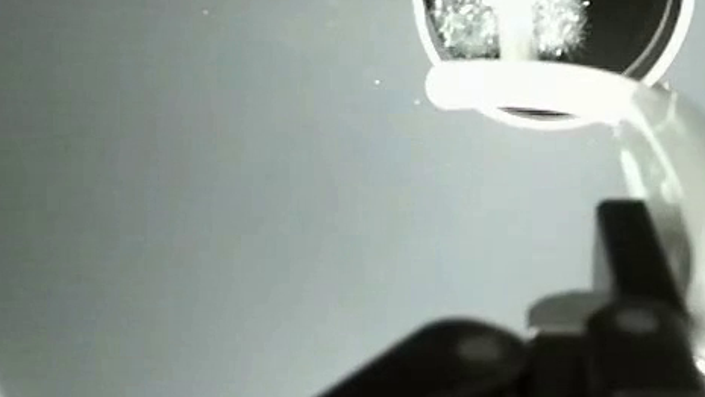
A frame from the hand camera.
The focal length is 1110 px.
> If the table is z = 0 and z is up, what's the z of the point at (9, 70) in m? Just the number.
0.000
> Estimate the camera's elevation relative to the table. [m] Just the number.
0.551
